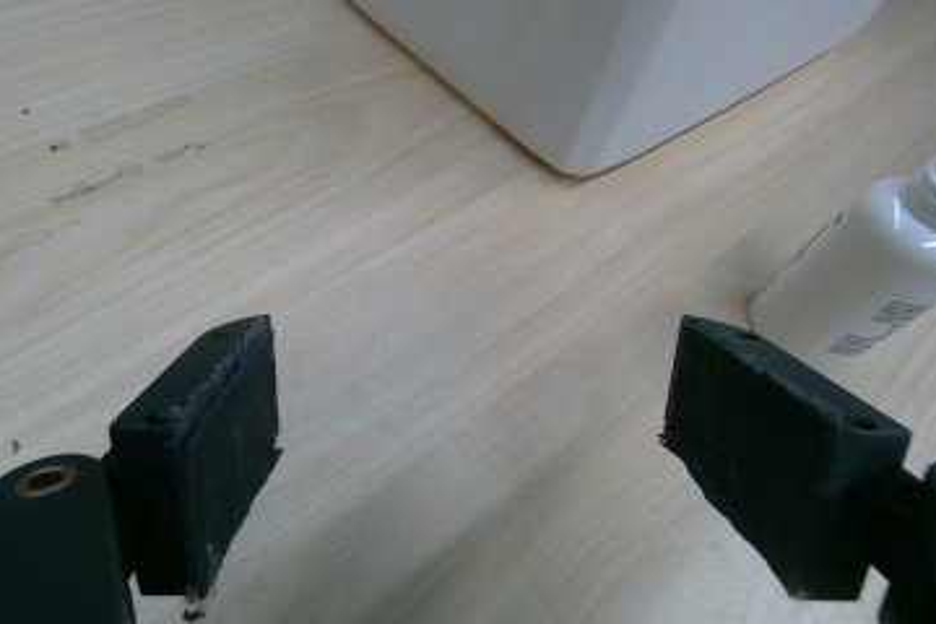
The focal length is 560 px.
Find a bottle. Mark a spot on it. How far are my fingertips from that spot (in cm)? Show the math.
Where the fingertips would meet: pixel (475, 344), depth ≈ 11.2 cm
Bottle: pixel (882, 266), depth ≈ 13.2 cm
Forward = object depth - fingertip depth = 13.2 - 11.2 = 2.0 cm
Right of the fingertips ≈ 9.9 cm
Down from the fingertips ≈ -1.7 cm
Total distance = sqrt(forward^2 + right^2 + down^2) = sqrt(2.0^2 + 9.9^2 + (-1.7)^2) = 10.2 cm
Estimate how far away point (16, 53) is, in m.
0.21
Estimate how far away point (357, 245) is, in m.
0.18
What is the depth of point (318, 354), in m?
0.15
